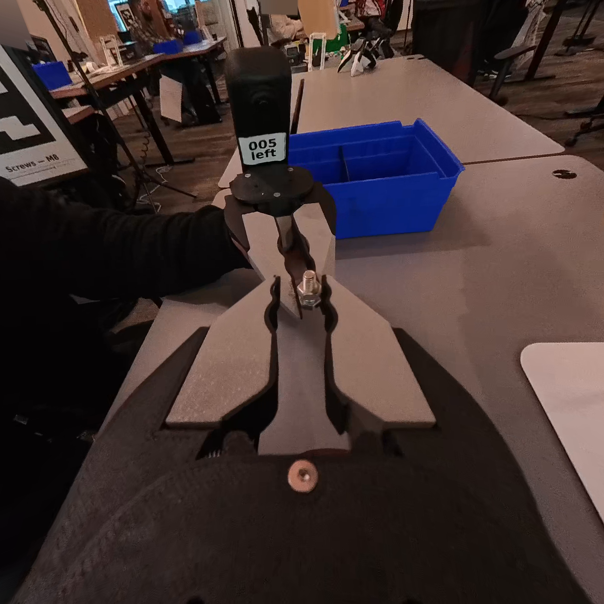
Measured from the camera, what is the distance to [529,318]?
29.7cm

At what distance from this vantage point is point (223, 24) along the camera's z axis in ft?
14.664

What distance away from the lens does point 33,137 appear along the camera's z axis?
57.7 cm

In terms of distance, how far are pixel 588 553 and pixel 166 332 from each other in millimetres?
444

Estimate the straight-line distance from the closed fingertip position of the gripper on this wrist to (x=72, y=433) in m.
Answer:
0.421

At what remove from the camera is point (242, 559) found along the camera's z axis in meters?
0.040

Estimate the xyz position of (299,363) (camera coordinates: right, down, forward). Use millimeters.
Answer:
(-2, 72, 295)

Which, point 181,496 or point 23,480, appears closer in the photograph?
point 181,496

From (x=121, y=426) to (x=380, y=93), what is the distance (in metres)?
1.221

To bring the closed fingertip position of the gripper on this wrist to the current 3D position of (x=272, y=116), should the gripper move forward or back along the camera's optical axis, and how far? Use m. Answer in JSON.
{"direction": "forward", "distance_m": 0.041}

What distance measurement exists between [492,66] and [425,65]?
3.320 meters

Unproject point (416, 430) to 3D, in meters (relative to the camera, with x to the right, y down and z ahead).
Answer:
(0.028, 0.032, 0.062)

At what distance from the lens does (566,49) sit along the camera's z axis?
380.3cm

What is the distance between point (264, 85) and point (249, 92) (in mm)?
11

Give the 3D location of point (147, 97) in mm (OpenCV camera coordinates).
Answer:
(-2390, -3151, 3908)

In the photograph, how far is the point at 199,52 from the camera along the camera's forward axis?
291.0cm

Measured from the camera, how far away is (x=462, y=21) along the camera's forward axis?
127.1 centimetres

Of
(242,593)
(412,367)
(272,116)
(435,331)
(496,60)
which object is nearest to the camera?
(242,593)

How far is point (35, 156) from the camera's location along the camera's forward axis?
23.52 inches

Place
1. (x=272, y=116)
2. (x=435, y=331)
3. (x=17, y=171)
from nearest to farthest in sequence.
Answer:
(x=272, y=116)
(x=435, y=331)
(x=17, y=171)

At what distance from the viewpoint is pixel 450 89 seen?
0.869m

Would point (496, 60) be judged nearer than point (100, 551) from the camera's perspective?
No

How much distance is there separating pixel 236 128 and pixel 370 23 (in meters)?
2.020

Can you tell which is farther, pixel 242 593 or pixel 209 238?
pixel 209 238

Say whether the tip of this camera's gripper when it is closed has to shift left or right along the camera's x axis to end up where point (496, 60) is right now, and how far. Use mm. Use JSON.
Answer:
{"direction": "right", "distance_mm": 1022}

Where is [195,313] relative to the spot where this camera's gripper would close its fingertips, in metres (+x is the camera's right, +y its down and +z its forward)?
(-0.153, 0.031, 0.212)

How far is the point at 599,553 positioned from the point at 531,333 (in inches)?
7.23
